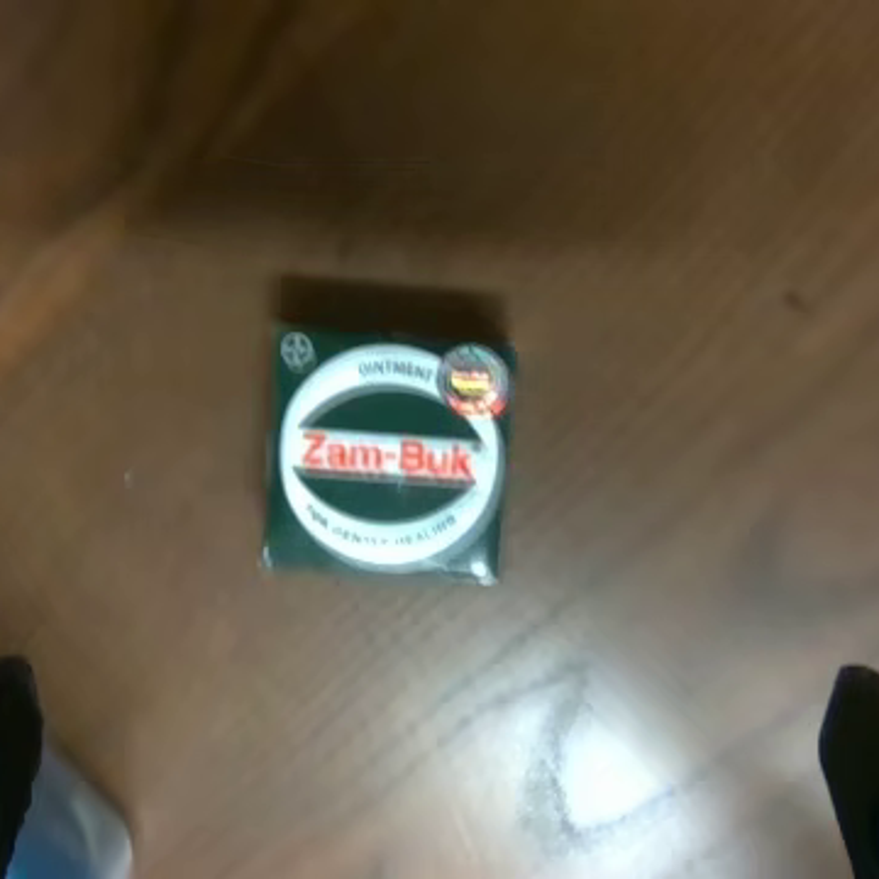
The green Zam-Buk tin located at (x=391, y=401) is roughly 2.3 inches across.
